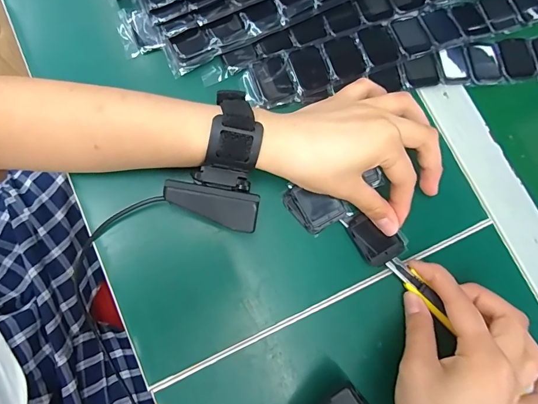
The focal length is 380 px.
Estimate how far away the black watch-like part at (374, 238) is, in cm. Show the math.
Opposite edges: (356, 214), (391, 260)
Real size ≈ 4.5 cm
Apparent size = √((391 - 356)² + (260 - 214)²) = 58 px
Distance from the camera = focal length · real size / apparent size = 380 · 4.5 / 58 = 29.5 cm
